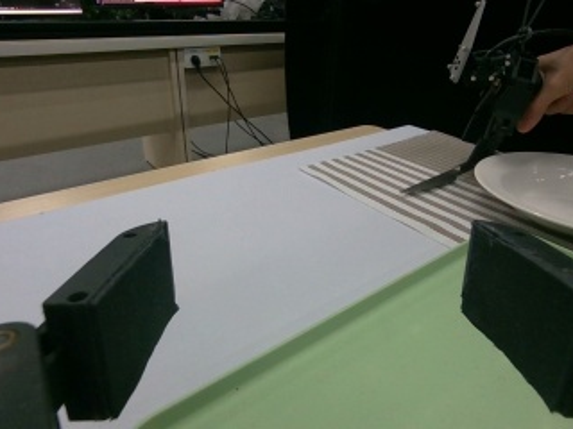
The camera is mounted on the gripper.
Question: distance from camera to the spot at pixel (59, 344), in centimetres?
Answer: 6.6 centimetres.

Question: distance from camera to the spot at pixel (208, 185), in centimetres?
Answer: 48.0 centimetres.

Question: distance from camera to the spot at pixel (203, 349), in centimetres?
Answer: 25.5 centimetres.

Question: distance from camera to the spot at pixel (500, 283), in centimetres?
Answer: 8.4 centimetres.

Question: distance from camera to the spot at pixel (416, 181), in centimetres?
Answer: 50.0 centimetres.

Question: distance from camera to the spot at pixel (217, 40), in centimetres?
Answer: 132.8 centimetres.

